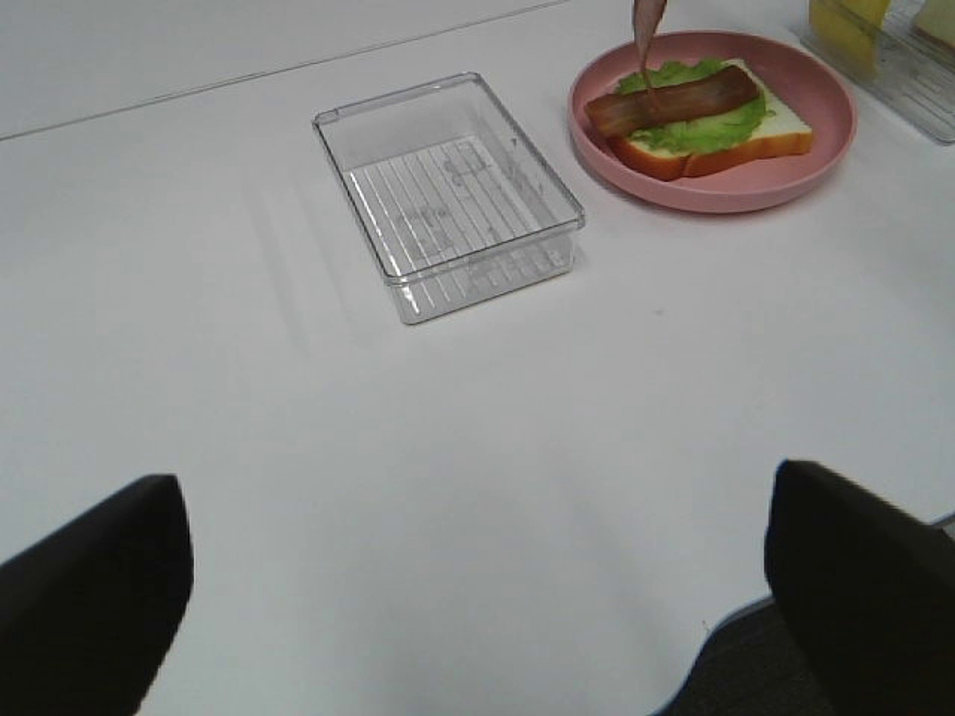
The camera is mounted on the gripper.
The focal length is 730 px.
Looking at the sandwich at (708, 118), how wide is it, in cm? 13.9
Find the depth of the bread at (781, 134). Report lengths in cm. 53.9
